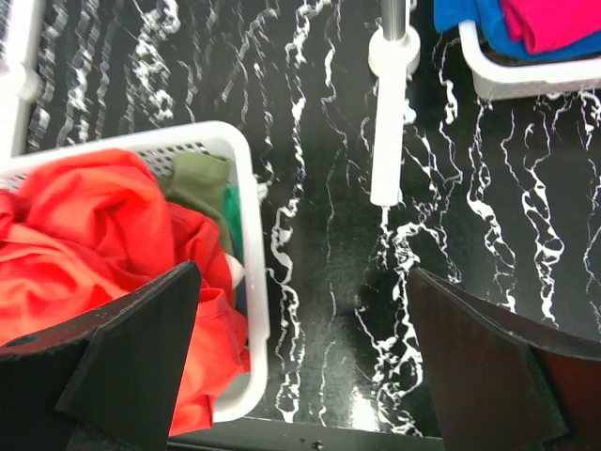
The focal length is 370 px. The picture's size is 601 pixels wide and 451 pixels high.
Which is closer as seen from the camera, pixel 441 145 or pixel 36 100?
pixel 441 145

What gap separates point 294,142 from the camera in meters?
0.444

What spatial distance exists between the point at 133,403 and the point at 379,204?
1.075ft

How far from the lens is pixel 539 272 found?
370 mm

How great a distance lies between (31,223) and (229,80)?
31.1 centimetres

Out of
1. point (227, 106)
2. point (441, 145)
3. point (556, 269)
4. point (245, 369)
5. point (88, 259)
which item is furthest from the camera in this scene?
point (227, 106)

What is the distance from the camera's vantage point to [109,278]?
22.6cm

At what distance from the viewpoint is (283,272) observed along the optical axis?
0.417 meters

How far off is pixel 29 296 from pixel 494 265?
398 mm

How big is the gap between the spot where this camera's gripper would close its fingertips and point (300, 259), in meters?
0.267

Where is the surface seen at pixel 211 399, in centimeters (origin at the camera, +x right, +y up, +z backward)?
(-6.3, -11.6, -24.9)

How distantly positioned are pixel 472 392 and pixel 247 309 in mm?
237

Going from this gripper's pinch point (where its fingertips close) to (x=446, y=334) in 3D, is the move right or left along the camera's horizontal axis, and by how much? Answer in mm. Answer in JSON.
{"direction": "right", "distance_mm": 44}

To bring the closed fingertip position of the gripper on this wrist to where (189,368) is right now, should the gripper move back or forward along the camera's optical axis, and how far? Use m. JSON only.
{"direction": "forward", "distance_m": 0.063}

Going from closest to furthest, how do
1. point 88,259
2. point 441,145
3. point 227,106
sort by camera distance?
point 88,259, point 441,145, point 227,106

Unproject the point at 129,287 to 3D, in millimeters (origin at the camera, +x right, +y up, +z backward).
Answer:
(-109, -36, -228)

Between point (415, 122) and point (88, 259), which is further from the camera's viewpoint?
point (415, 122)

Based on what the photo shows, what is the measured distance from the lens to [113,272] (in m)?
0.231

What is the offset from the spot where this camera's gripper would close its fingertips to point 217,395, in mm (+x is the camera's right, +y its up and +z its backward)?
(-53, -85, -82)

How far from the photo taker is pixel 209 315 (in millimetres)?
213

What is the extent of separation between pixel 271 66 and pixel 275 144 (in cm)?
10.8

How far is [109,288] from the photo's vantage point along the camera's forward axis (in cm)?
22.3

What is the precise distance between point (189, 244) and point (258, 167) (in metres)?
0.177

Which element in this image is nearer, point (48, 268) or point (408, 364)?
point (48, 268)

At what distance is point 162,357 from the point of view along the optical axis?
0.367 ft

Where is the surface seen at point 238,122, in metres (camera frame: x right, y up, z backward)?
(-0.083, 0.134, -0.462)

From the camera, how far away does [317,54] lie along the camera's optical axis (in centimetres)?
46.0
